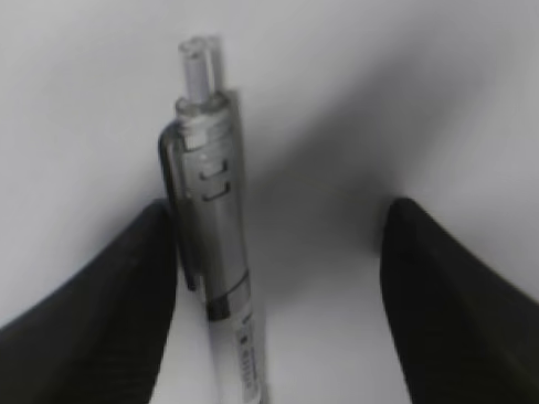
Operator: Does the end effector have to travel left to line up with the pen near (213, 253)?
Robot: Yes
